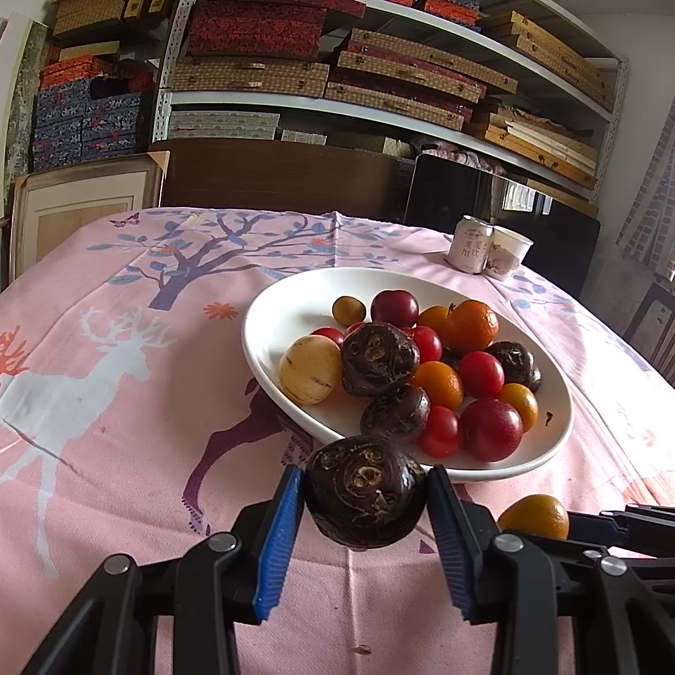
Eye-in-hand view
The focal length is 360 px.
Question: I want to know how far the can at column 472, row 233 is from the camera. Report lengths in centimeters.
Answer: That's 53.6 centimeters.

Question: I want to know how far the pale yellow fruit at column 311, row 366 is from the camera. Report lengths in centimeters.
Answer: That's 19.9 centimeters.

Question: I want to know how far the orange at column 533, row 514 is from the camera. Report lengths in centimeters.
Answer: That's 14.9 centimeters.

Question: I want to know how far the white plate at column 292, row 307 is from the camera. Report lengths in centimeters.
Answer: That's 29.3 centimeters.

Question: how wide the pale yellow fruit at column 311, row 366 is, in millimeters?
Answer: It's about 36 millimeters across.

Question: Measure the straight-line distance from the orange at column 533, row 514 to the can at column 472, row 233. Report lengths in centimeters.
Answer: Around 50.5 centimeters.

